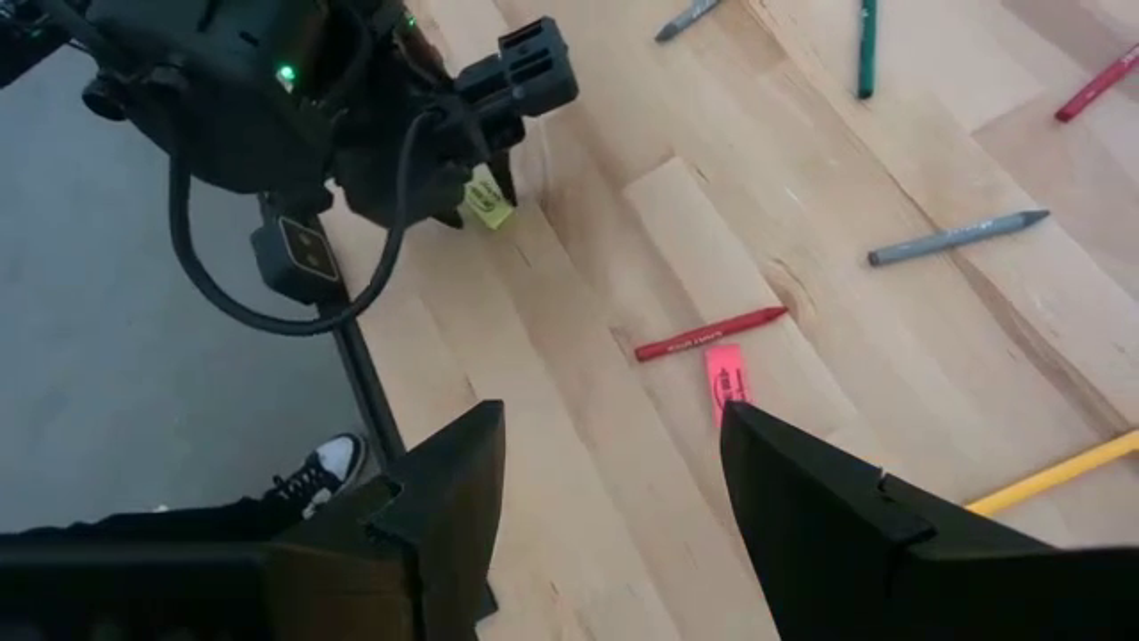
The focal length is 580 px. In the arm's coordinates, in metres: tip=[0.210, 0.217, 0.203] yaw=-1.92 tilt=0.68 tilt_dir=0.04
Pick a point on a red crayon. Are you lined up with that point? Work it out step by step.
Red crayon: pixel (707, 333)
Where the gripper would land if lowered vertically: (704, 461)
Error right in the picture ≈ 0.005 m
Error up in the picture ≈ 0.071 m
Picture right, in the arm's axes = (cos(yaw), sin(yaw)) = (cos(-1.92), sin(-1.92)) = (-0.342, -0.940)
Picture up, in the arm's axes = (-sin(yaw), cos(yaw)) = (0.940, -0.342)
Move = error right × picture right + error up × picture up = 0.005 × (-0.342, -0.940) + 0.071 × (0.940, -0.342) = (0.065, -0.029) m
Goal = tip + move = (0.210, 0.217) + (0.065, -0.029) = (0.275, 0.188) m
Length of the move = √(0.065² + (-0.029)²) = 0.071 m
Lined up (within 0.02 m)? 0.071 ≥ 0.02, so no
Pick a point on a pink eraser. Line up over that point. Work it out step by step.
Pink eraser: pixel (725, 378)
Where the gripper would land if lowered vertically: (704, 461)
Error right in the picture ≈ 0.014 m
Error up in the picture ≈ 0.044 m
Picture right, in the arm's axes = (cos(yaw), sin(yaw)) = (cos(-1.92), sin(-1.92)) = (-0.342, -0.940)
Picture up, in the arm's axes = (-sin(yaw), cos(yaw)) = (0.940, -0.342)
Move = error right × picture right + error up × picture up = 0.014 × (-0.342, -0.940) + 0.044 × (0.940, -0.342) = (0.037, -0.028) m
Goal = tip + move = (0.210, 0.217) + (0.037, -0.028) = (0.247, 0.189) m
Length of the move = √(0.037² + (-0.028)²) = 0.046 m
Lined up before moving (within 0.02 m)? 0.046 ≥ 0.02, so no
